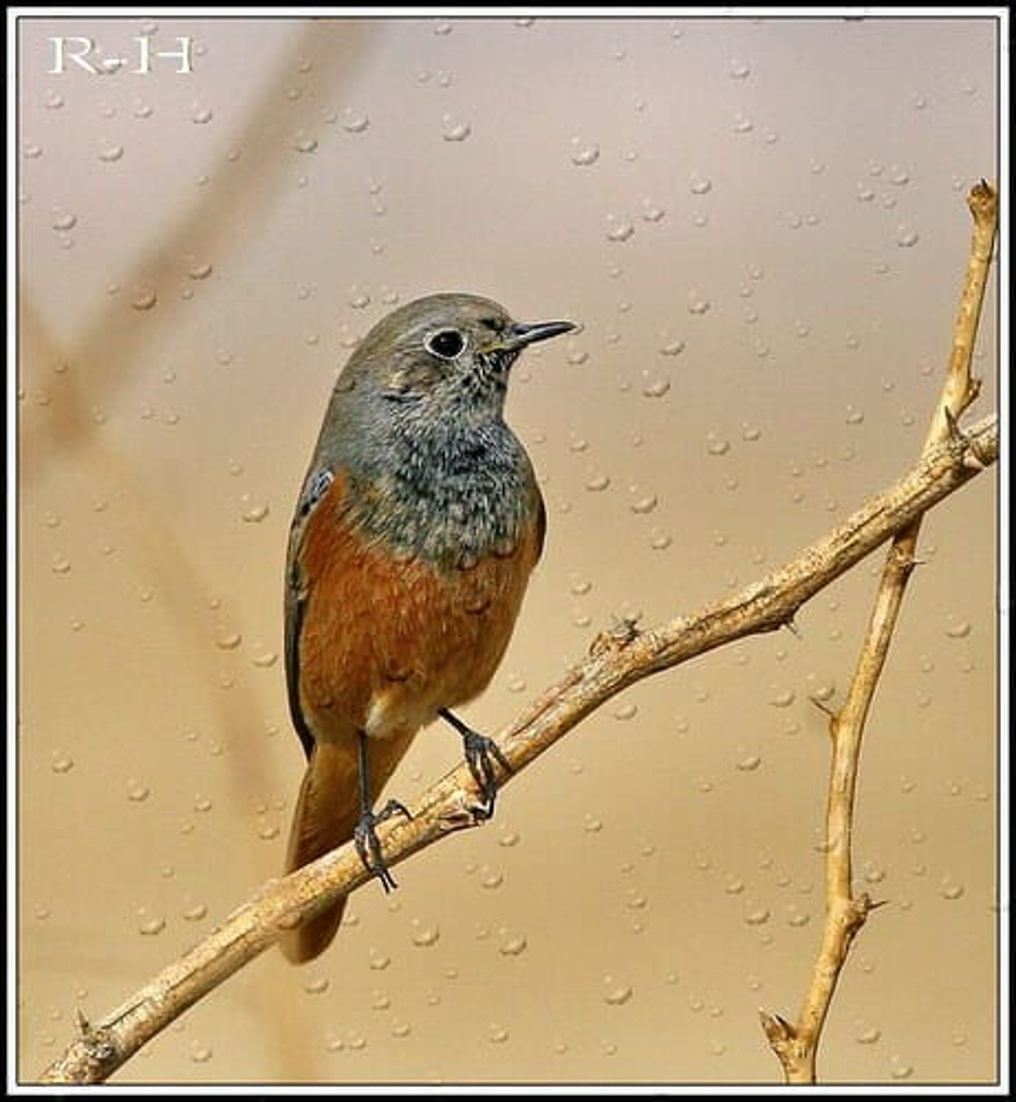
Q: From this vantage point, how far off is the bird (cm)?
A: 47.5
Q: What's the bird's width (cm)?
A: 4.7
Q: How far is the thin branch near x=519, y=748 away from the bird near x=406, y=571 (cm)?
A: 4.5
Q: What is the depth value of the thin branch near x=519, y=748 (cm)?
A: 45.6
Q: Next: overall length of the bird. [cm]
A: 13.8
